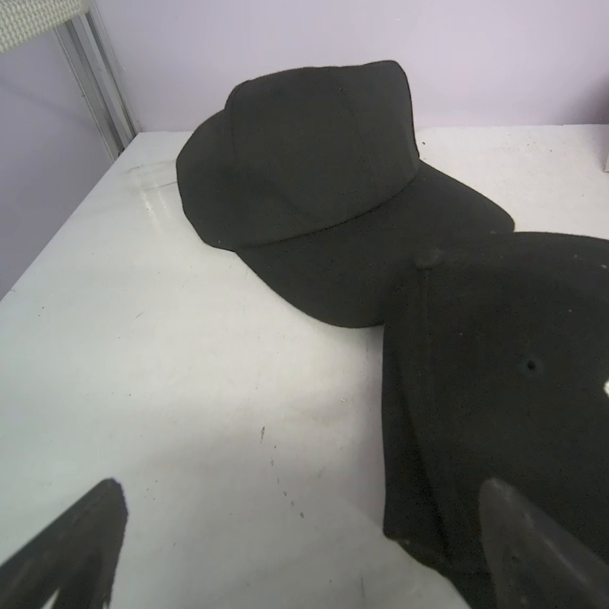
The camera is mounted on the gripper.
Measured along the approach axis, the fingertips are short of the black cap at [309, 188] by 7 inches.
